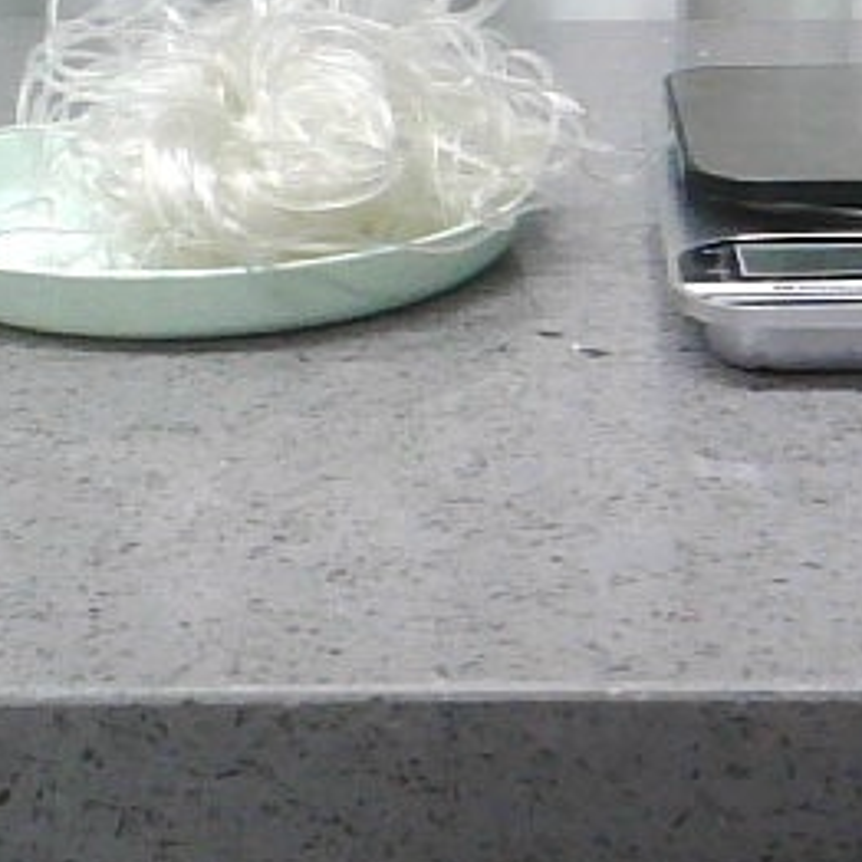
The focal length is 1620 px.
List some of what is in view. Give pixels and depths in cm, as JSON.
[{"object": "white vermicelli noodle bundle", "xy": [363, 93], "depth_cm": 39.6}, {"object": "black silver kitchen scale", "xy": [827, 218], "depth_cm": 42.2}]
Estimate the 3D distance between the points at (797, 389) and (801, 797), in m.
0.131
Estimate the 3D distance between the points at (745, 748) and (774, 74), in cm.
71.9
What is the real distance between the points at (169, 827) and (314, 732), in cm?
3.1
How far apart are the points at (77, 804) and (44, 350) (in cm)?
16.3
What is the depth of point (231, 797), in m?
0.264
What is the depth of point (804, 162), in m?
0.892
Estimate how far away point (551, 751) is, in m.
0.261
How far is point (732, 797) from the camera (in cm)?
26.5
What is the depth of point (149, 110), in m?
0.410
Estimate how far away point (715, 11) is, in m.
0.914
